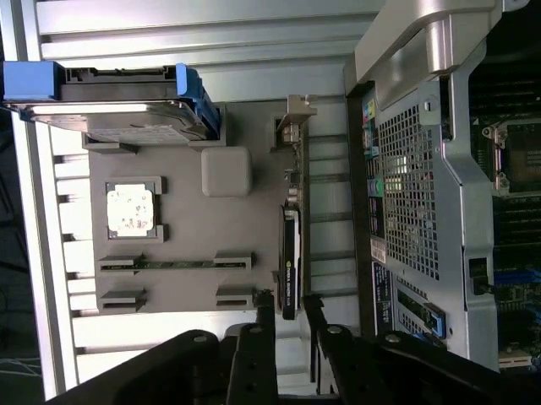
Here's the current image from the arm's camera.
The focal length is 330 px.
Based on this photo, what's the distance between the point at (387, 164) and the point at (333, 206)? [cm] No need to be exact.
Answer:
It comes to 8 centimetres.
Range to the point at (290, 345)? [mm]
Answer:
The camera is 343 millimetres from the point at (290, 345).
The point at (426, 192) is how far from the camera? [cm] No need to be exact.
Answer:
21 centimetres, roughly.
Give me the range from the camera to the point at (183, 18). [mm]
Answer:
Depth: 327 millimetres.
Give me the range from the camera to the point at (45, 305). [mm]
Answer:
That's 339 millimetres.
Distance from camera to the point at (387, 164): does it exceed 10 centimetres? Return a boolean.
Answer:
True
